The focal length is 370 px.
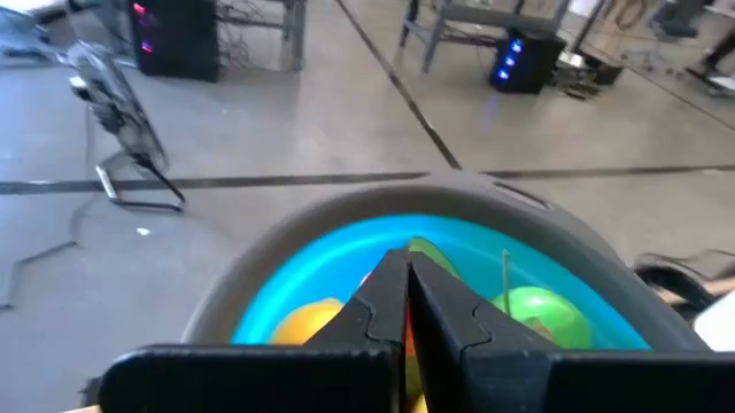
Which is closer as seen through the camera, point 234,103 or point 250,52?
point 234,103

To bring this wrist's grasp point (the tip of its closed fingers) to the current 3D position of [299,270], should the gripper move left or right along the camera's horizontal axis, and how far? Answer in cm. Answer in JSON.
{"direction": "left", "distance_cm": 3.9}

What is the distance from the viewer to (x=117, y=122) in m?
1.317

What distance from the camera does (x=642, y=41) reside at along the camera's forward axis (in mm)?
4551

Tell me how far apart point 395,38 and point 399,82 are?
1.032m

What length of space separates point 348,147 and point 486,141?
1050 millimetres

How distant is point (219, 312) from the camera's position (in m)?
0.115

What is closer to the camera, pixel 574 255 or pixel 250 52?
pixel 574 255

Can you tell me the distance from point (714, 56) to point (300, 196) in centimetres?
557.4

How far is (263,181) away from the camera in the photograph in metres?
1.807

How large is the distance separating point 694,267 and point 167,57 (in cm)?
332.9

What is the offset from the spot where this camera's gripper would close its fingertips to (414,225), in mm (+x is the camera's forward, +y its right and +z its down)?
(78, 12, -11)

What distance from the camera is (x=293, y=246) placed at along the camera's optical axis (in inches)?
5.83

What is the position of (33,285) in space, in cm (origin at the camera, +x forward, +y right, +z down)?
(118.6, -108.4, 24.4)

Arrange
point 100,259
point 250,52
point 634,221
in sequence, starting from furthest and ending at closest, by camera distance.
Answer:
point 250,52, point 634,221, point 100,259

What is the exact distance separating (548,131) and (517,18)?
1.167 m

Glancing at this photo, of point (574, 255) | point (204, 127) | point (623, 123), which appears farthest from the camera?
point (623, 123)

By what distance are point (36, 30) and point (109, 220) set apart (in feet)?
5.963

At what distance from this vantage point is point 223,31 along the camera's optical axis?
2.582 meters

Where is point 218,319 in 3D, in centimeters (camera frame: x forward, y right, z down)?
(11.5, -4.7, 3.4)

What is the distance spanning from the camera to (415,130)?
2.551 m

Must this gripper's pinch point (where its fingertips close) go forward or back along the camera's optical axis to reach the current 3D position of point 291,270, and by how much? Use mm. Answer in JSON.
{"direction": "forward", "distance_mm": 40}

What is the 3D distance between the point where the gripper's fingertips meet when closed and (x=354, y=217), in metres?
0.065

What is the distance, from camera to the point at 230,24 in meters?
2.644

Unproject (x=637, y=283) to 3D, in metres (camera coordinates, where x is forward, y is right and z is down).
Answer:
(0.170, 0.124, 0.034)

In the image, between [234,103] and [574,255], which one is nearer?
[574,255]

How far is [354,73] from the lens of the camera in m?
2.992
